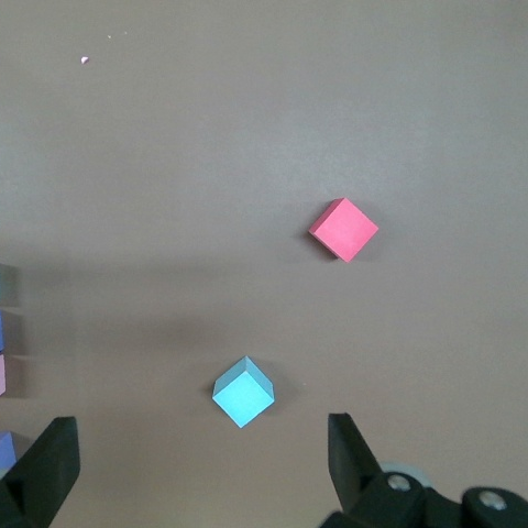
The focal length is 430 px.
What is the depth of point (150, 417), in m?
0.64
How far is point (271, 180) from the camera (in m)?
0.59
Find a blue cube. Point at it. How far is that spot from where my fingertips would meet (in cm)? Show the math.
Where the fingertips would meet: pixel (204, 420), depth ~ 16.4 cm
Blue cube: pixel (243, 393), depth ~ 57.2 cm
Ahead = object depth - fingertip depth = 57.2 - 16.4 = 40.8 cm
Right of the fingertips ~ 2.6 cm
Down from the fingertips ~ 11.2 cm
Straight-line distance = sqrt(ahead**2 + right**2 + down**2) = sqrt(40.8**2 + 2.6**2 + 11.2**2) = 42.4 cm
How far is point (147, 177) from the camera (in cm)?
59.7
